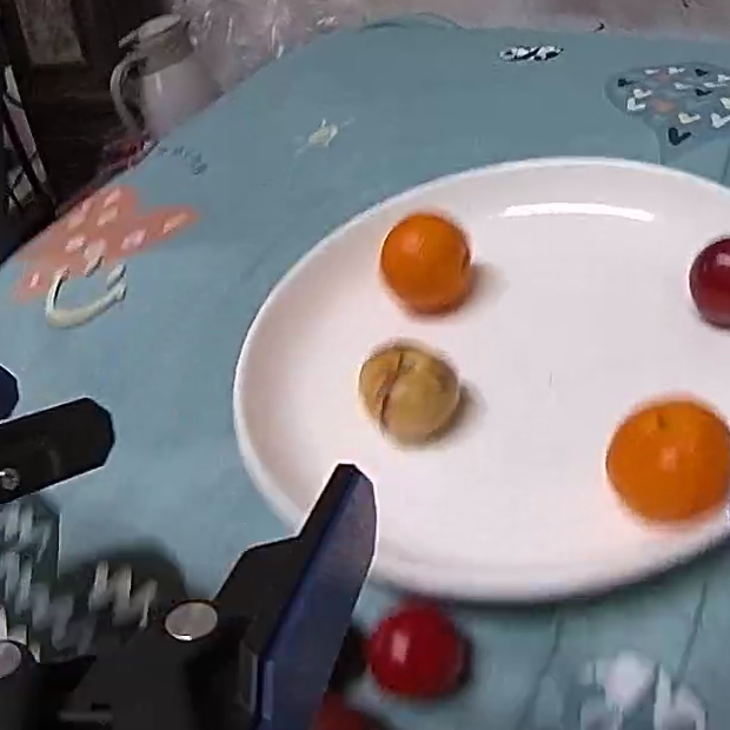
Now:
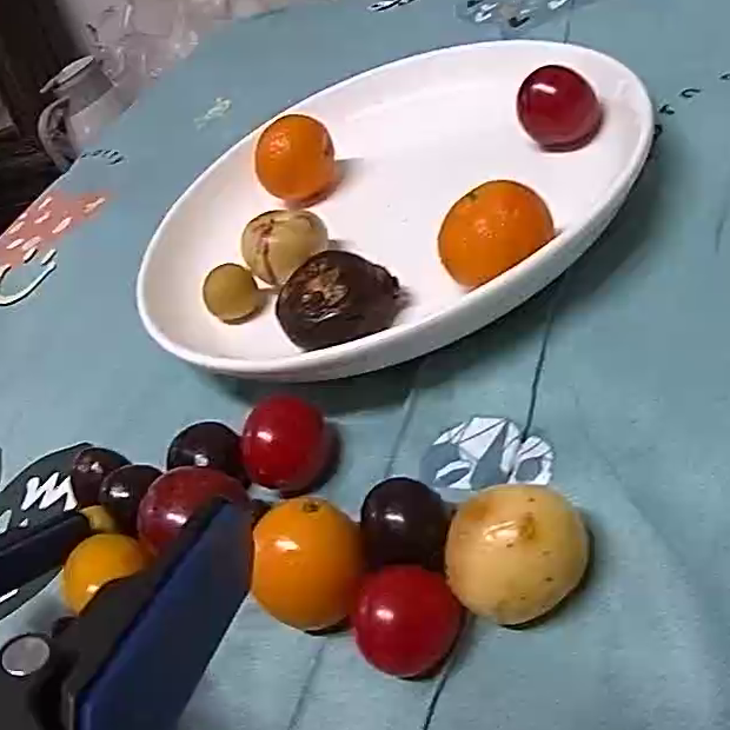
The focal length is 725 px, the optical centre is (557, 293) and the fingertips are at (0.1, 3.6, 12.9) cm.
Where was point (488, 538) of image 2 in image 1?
out of view
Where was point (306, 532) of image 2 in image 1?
out of view
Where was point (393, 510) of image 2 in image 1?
out of view
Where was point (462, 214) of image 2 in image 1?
[644, 435]
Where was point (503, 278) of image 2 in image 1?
[687, 530]
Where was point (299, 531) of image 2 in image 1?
out of view
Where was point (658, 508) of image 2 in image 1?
out of view
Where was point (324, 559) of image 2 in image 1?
out of view
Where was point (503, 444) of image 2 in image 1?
[654, 694]
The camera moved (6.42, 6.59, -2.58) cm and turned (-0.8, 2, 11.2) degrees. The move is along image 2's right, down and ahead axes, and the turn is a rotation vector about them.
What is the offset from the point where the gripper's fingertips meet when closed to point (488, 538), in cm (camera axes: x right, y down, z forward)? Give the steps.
Same point in image 1: out of view, so can't triangulate
Depth ≈ 17.2 cm
Right of the camera ≈ -1.7 cm
Down from the camera ≈ 6.1 cm
From the fingertips = (right, down, depth) - fingertips = (-1.7, 6.1, 17.2) - (0.1, 3.6, 12.9) = (-1.8, 2.5, 4.3) cm
Would the fingertips close on that exact spot? no
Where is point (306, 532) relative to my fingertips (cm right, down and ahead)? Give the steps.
Same point in image 1: out of view, so can't triangulate
Depth ≈ 18.4 cm
Right of the camera ≈ -6.9 cm
Down from the camera ≈ 6.6 cm
From the fingertips = (right, down, depth) - fingertips = (-6.9, 6.6, 18.4) - (0.1, 3.6, 12.9) = (-7.0, 3.0, 5.5) cm
Would the fingertips close on that exact spot? no
